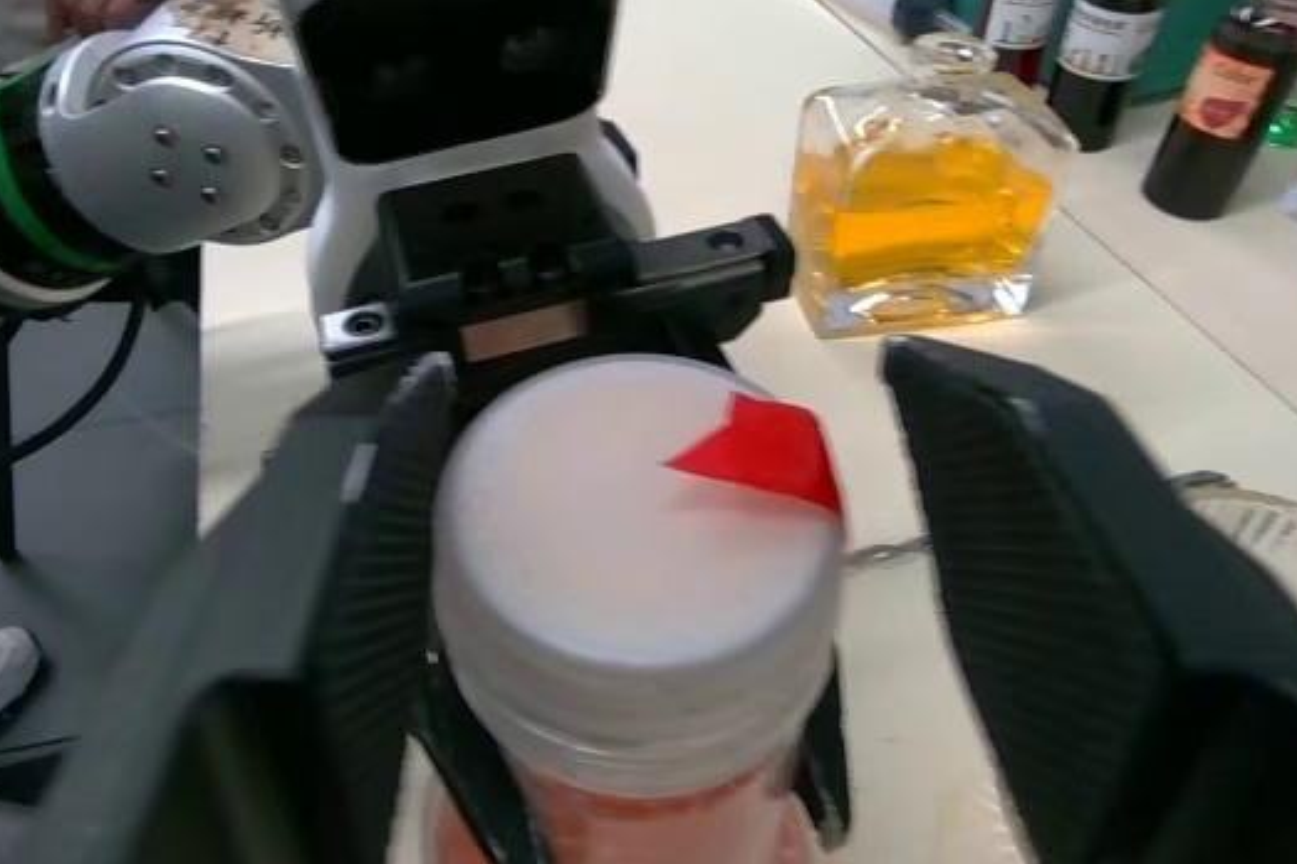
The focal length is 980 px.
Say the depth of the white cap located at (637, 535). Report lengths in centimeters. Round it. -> 9 centimeters
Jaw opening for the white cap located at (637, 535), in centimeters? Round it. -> 4 centimeters
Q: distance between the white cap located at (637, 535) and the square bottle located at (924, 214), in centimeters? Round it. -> 31 centimeters
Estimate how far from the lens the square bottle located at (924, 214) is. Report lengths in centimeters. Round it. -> 37 centimeters
